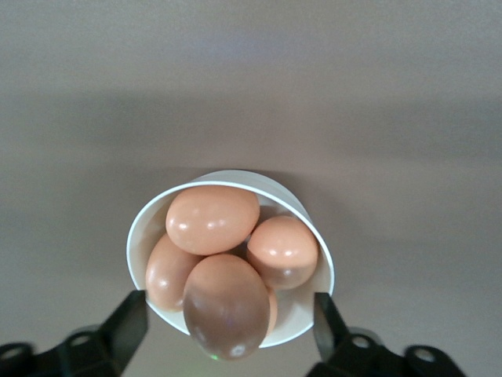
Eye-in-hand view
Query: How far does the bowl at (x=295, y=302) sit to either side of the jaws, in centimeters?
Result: right 3.7 centimetres
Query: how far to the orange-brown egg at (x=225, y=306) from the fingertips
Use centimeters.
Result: 2.0 centimetres
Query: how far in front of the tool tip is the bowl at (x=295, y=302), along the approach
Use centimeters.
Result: 2.1 centimetres
